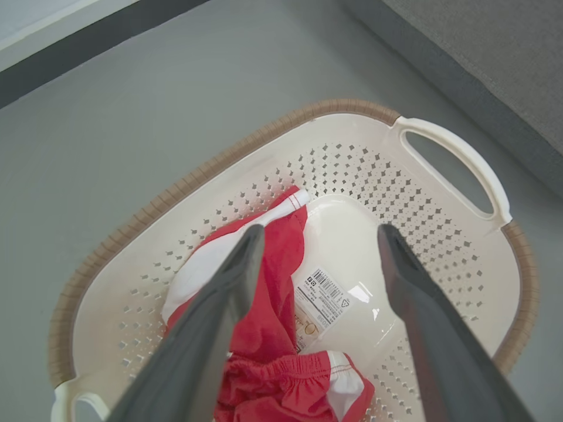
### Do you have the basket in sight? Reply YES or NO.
YES

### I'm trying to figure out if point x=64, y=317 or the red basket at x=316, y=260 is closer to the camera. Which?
can't see any red basket

